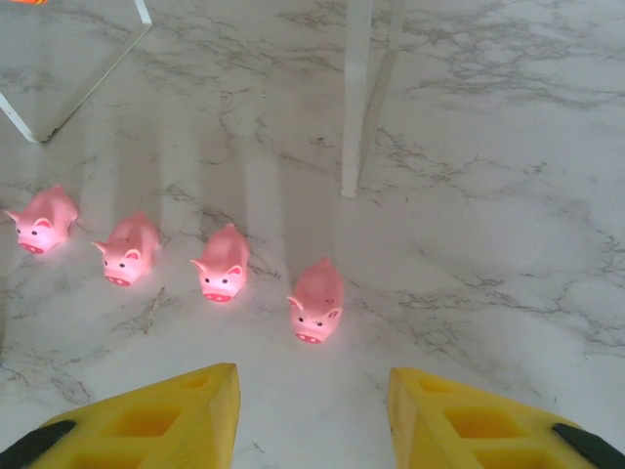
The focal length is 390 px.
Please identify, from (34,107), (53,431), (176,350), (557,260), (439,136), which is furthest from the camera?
(34,107)

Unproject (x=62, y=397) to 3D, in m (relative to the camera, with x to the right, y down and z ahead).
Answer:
(-0.147, 0.094, 0.224)

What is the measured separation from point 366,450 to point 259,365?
0.250 ft

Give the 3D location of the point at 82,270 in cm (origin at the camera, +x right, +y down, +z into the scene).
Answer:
(-16.3, 2.3, 27.0)

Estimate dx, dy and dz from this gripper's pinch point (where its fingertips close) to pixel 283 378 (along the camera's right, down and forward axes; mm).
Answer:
(-17, 47, 133)

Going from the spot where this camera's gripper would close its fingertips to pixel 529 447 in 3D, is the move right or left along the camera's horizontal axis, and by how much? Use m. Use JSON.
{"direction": "right", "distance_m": 0.032}

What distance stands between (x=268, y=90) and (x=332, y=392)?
0.28 m

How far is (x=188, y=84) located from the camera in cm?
38.1

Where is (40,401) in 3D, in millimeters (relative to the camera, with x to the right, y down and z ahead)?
(-160, 96, 223)

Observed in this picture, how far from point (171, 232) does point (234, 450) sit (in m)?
0.16

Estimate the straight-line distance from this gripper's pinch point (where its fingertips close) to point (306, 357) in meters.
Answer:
0.14

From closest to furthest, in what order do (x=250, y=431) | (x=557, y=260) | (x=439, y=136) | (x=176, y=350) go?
(x=250, y=431)
(x=176, y=350)
(x=557, y=260)
(x=439, y=136)

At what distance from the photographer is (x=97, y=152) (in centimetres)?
33.3

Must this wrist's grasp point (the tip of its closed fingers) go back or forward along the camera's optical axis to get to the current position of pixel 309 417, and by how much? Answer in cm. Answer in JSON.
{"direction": "forward", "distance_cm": 12.1}

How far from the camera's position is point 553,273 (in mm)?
258

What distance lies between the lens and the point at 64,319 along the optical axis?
9.88 inches

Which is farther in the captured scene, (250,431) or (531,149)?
(531,149)

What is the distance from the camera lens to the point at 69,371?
232mm

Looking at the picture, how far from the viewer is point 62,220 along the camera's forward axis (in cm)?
27.7

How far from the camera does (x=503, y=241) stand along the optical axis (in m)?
0.27

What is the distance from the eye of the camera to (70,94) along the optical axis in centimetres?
37.9

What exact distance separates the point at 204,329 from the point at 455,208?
0.653ft

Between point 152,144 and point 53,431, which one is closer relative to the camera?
point 53,431

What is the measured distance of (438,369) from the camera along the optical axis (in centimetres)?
22.7

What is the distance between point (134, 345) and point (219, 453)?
0.19 metres

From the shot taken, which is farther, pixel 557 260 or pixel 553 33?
pixel 553 33

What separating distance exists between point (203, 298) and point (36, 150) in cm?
22.3
